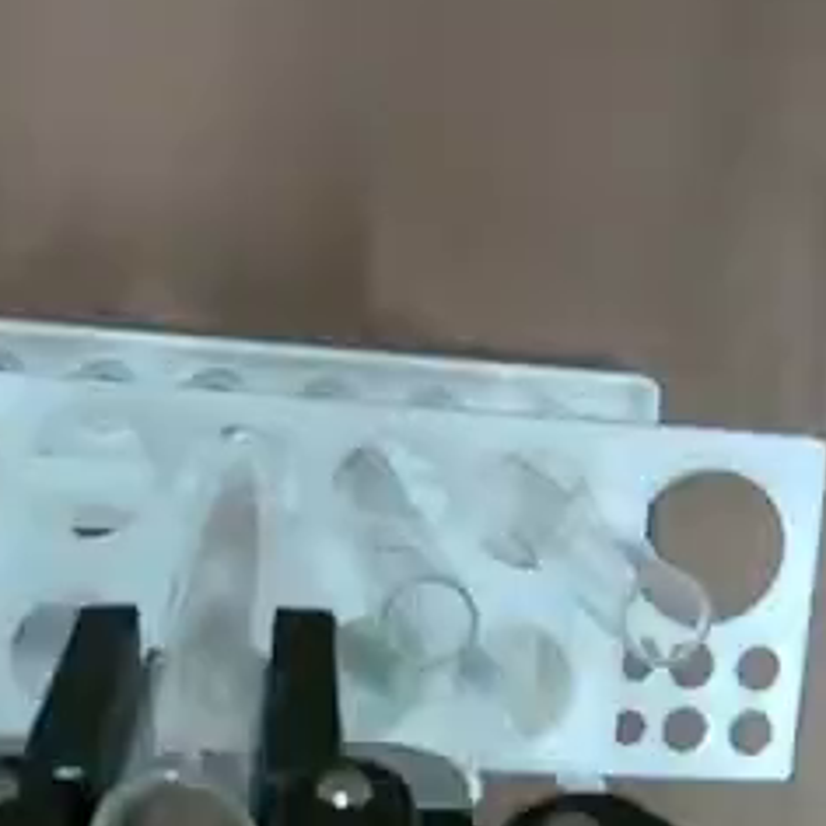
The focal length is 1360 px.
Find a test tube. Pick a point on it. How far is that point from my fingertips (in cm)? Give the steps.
Where the fingertips would meet: at (210, 683), depth ≈ 15.6 cm
Test tube: at (544, 523), depth ≈ 25.9 cm
Ahead = object depth - fingertip depth = 25.9 - 15.6 = 10.3 cm
Right of the fingertips ≈ 5.8 cm
Down from the fingertips ≈ 0.3 cm
Total distance = √(ahead² + right² + down²) = √(10.3² + 5.8² + 0.3²) = 11.8 cm
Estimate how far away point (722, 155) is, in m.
0.36
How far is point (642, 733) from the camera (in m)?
0.26
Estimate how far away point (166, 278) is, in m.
0.35
